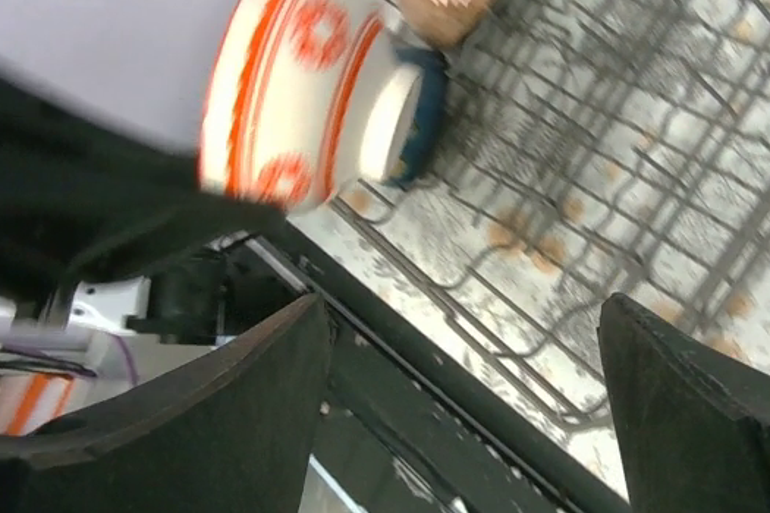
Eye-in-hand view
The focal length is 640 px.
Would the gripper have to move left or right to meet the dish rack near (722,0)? right
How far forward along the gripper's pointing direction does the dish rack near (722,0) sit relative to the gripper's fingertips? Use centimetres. 33.6 centimetres
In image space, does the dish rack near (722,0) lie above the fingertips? yes
